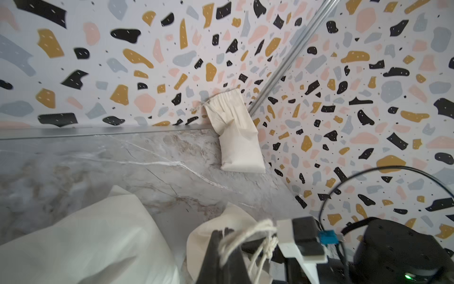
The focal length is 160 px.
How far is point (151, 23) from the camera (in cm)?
30.9
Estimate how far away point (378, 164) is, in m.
0.539
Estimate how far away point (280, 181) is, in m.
0.666
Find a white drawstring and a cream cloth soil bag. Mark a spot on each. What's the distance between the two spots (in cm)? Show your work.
White drawstring: at (235, 238), depth ≈ 8.1 cm
Cream cloth soil bag: at (230, 119), depth ≈ 58.4 cm
Offset across the image ≈ 14.0 cm
Depth offset = 58.4 − 8.1 = 50.3 cm
Total distance = √(offset across the image² + depth offset²) = √(14.0² + 50.3²) = 52.2 cm
